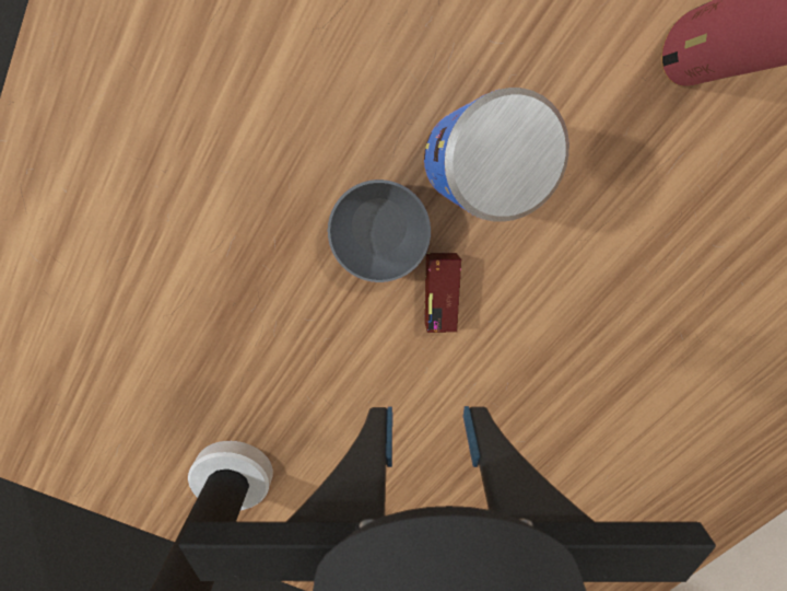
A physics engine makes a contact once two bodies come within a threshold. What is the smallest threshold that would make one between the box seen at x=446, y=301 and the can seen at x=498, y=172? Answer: About 0.047 meters.
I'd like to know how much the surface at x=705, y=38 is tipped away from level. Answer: About 90 deg.
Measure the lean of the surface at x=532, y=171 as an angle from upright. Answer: About 90 deg.
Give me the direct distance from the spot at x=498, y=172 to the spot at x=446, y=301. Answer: About 0.145 meters.
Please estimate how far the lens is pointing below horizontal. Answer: About 68 deg.
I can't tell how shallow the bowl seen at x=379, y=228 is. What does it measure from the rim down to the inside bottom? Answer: About 0.031 meters.
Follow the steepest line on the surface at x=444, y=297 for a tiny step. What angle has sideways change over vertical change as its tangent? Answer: About 90 deg.
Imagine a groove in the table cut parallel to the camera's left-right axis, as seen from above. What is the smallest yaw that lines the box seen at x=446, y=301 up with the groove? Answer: About 89 deg.
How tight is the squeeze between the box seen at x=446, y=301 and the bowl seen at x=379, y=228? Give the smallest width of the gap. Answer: About 0.010 meters.
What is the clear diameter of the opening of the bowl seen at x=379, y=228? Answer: About 0.081 meters.
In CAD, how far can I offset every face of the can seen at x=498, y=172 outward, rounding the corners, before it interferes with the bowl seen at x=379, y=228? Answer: About 0.016 meters.
